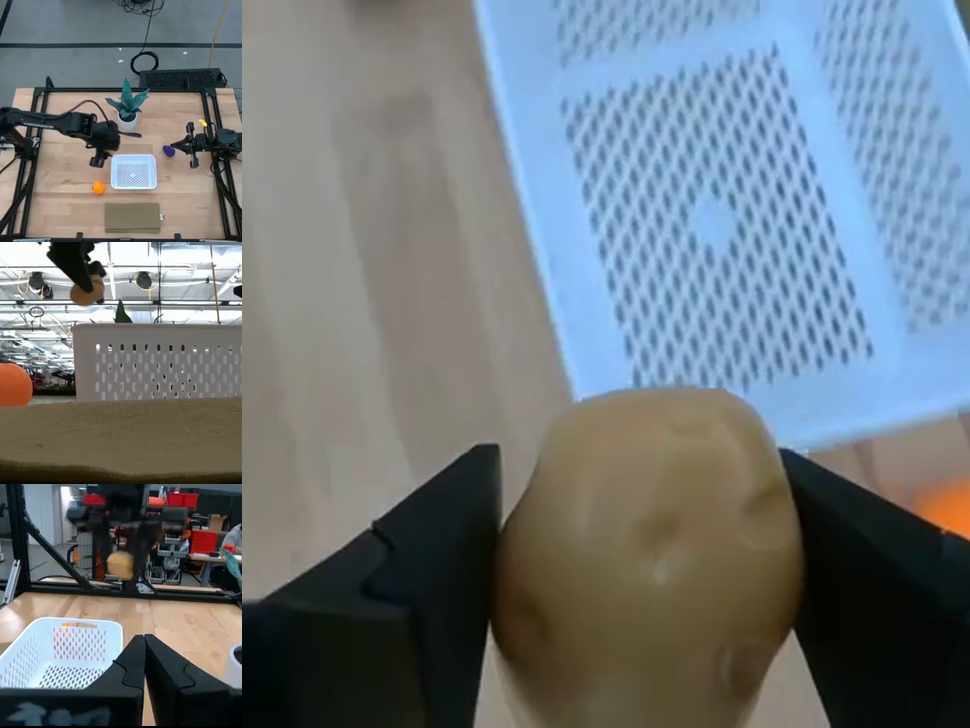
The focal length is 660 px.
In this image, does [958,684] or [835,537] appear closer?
[958,684]

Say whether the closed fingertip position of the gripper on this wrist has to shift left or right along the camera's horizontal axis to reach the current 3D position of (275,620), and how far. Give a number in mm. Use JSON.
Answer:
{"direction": "left", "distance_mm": 28}

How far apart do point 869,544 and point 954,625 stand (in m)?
0.015

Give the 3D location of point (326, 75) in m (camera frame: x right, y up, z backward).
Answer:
(-0.130, 0.134, -0.300)

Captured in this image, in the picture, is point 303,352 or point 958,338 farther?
point 303,352

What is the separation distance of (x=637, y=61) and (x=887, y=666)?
277 mm

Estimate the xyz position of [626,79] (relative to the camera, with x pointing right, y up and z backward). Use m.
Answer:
(0.009, 0.127, -0.294)

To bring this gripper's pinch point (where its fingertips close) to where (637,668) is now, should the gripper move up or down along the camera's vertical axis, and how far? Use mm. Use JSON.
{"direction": "down", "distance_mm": 18}

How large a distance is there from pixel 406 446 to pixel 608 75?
0.612ft

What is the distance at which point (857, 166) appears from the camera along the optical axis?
27.7cm

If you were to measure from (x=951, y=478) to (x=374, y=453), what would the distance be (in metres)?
0.245

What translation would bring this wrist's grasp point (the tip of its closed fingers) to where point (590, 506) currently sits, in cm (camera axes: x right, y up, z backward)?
(-0.9, 0.2, 2.6)

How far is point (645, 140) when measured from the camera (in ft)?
0.957

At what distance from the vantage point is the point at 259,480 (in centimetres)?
27.8

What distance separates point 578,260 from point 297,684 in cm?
25.2

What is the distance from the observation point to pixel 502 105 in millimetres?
210

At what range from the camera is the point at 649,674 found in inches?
3.22

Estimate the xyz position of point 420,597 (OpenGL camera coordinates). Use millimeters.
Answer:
(-18, -23, -64)

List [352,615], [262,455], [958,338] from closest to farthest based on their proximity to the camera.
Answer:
[352,615], [958,338], [262,455]

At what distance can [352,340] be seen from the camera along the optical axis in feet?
0.937

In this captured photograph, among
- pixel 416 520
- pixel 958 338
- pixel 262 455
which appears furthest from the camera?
pixel 262 455

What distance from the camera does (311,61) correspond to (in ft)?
0.986

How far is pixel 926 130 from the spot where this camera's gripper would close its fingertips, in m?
0.188

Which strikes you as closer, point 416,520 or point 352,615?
point 352,615

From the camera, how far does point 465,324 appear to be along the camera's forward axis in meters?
0.286

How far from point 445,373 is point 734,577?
8.62 inches

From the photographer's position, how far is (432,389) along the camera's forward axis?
28.3 centimetres
